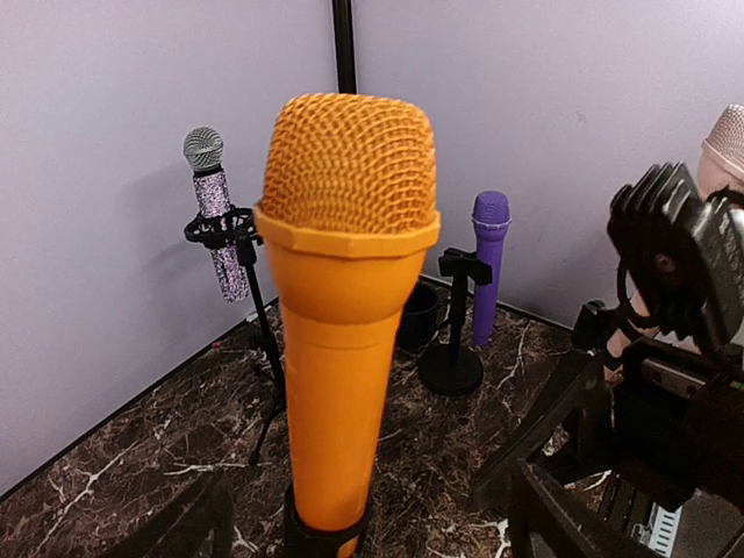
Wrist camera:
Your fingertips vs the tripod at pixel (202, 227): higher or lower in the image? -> The fingertips are lower in the image.
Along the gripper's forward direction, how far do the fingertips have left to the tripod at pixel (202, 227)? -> Roughly 39.3 centimeters ahead of the tips.
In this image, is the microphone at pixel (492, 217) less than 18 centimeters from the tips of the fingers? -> no
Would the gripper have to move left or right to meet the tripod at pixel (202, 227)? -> Looks like left.
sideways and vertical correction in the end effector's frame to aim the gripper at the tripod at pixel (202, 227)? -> Go 20.4 centimeters to the left and 4.3 centimeters down.
